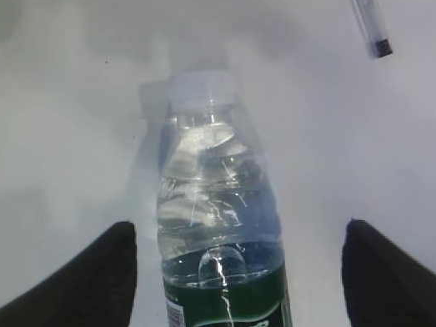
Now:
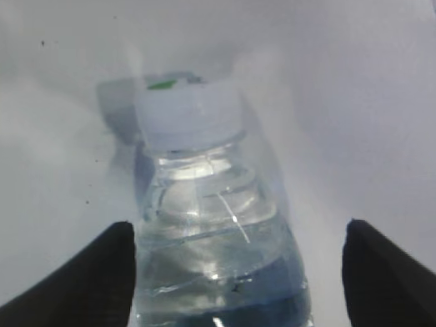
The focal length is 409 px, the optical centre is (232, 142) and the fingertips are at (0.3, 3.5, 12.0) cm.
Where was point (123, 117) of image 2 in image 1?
[155, 107]
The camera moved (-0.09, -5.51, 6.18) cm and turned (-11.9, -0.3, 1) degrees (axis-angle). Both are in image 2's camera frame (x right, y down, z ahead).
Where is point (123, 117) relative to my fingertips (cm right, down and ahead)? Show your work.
Match in image 1: (155, 107)
Lens distortion: small
With the camera's turn undone = (155, 107) rotated by (11.9, 0.3, -1) degrees = (153, 20)
Parallax in y = 20 - 117 = -97 px
Pixels from centre = 20 - 142 = -122 px
Depth = (focal length * move down - pixels from centre * move ahead) / parallax = (409 * (-5.51) - (-122) * 6.18) / (-97) = (-2253.59 - (-753.96)) / (-97) = -1499.63 / (-97) = 15.5 cm
Right of the camera = (x - centre x) * depth / focal length = (123 - 232) * 15.5 / 409 = -4.1 cm
Down from the camera = (y - centre y) * depth / focal length = (117 - 142) * 15.5 / 409 = -0.9 cm
From the fingertips = (right, down, depth) - fingertips = (-4.1, -0.9, 15.5) - (0.3, 3.5, 12.0) = (-4.4, -4.4, 3.5) cm
Between the fingers? no
